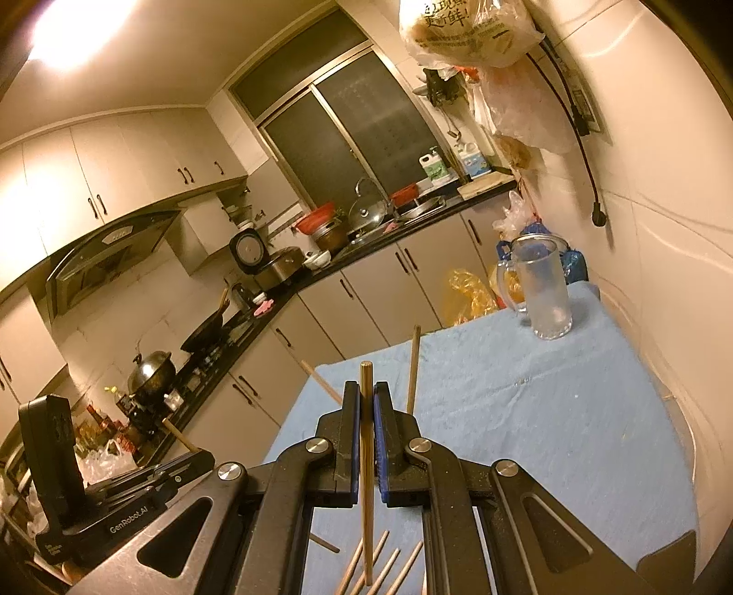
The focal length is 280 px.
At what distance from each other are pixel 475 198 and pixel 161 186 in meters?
1.699

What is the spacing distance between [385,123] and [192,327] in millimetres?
1884

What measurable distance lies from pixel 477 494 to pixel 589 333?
0.437 meters

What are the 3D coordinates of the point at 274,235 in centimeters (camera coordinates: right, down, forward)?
(-70.7, -66.0, 214.7)

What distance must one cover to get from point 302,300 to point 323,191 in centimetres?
88.0

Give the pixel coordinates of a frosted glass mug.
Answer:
[545, 293]

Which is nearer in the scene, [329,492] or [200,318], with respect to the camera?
[329,492]

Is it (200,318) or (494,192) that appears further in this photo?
(200,318)

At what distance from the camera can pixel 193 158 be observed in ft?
4.705

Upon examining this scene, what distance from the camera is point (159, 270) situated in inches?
56.76

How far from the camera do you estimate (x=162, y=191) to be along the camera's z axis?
3.891ft

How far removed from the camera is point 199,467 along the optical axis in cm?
17.0

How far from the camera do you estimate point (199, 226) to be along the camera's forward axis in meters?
1.485

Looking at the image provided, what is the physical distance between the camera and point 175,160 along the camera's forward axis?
1299 mm

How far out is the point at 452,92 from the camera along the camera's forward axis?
1098 mm

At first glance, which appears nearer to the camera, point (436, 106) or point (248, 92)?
point (436, 106)

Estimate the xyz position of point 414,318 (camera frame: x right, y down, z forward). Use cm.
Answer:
(31.5, 1.2, 164.6)

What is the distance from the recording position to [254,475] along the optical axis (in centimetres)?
6.9
